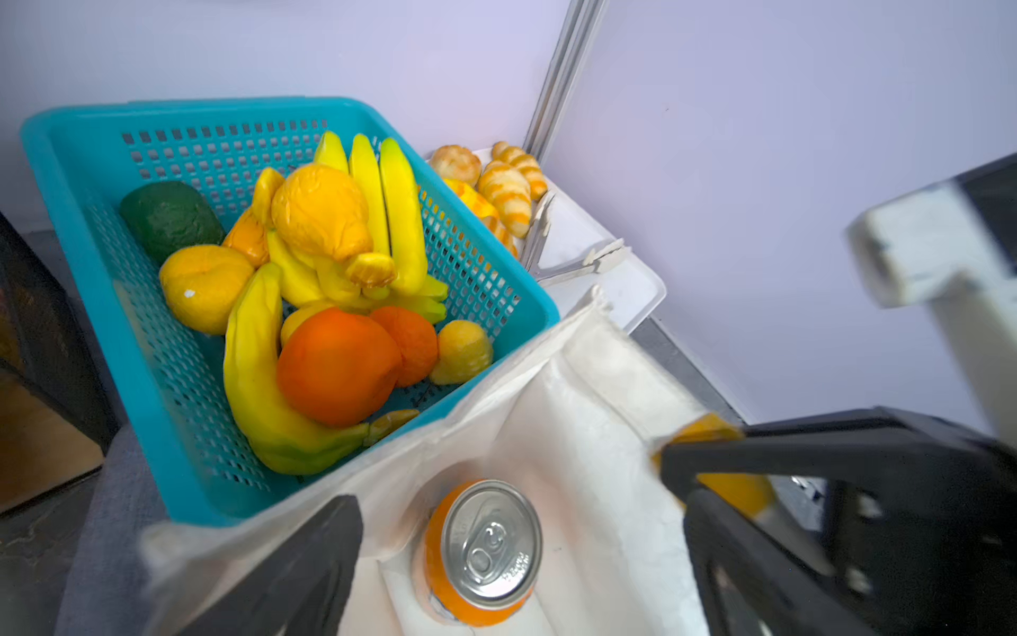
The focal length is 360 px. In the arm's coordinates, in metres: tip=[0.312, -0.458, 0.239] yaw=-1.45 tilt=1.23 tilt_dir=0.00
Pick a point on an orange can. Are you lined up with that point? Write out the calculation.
Orange can: pixel (482, 546)
Going straight down, the gripper lands at: (438, 586)
Offset right in the picture ≈ 0.019 m
Offset up in the picture ≈ 0.015 m
Picture right, in the arm's axes = (cos(yaw), sin(yaw)) = (cos(-1.45), sin(-1.45)) = (0.121, -0.993)
Picture up, in the arm's axes = (-sin(yaw), cos(yaw)) = (0.993, 0.121)
Move = offset right * picture right + offset up * picture up = 0.019 * (0.121, -0.993) + 0.015 * (0.993, 0.121) = (0.017, -0.017) m
Target = tip + move = (0.312, -0.458) + (0.017, -0.017) = (0.329, -0.475) m
Distance to move = sqrt(0.017^2 + (-0.017)^2) = 0.024 m
Lined up (within 0.02 m)? 0.024 >= 0.02, so no
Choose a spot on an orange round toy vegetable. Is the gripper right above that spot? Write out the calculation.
Orange round toy vegetable: pixel (340, 359)
Going straight down, the gripper lands at: (438, 586)
Offset right in the picture ≈ -0.076 m
Offset up in the picture ≈ 0.110 m
Picture right, in the arm's axes = (cos(yaw), sin(yaw)) = (cos(-1.45), sin(-1.45)) = (0.121, -0.993)
Picture up, in the arm's axes = (-sin(yaw), cos(yaw)) = (0.993, 0.121)
Move = offset right * picture right + offset up * picture up = -0.076 * (0.121, -0.993) + 0.110 * (0.993, 0.121) = (0.100, 0.089) m
Target = tip + move = (0.312, -0.458) + (0.100, 0.089) = (0.412, -0.369) m
Distance to move = sqrt(0.100^2 + 0.089^2) = 0.134 m
Lined up (within 0.02 m)? 0.134 >= 0.02, so no
